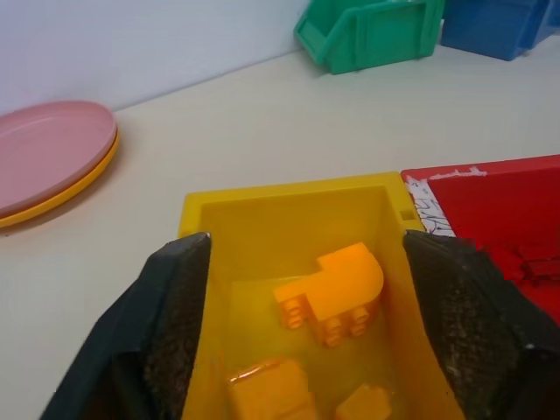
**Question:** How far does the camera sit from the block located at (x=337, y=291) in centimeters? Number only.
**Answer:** 19.8

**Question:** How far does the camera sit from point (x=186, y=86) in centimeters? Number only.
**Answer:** 52.7

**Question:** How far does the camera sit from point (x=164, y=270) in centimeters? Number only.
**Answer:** 7.4

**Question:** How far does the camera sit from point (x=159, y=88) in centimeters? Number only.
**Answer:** 51.0

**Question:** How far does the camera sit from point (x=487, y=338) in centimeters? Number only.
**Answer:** 6.4

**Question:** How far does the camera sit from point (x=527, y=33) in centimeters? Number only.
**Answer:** 45.3

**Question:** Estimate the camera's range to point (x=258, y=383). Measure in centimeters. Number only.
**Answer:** 17.3

